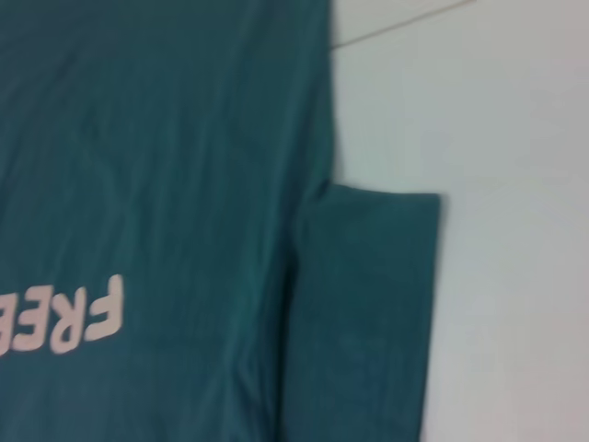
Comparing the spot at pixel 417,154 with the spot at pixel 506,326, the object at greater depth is the spot at pixel 417,154.
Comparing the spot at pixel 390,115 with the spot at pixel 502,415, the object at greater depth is the spot at pixel 390,115.
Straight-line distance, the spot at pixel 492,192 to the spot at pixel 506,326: 8.0 centimetres.
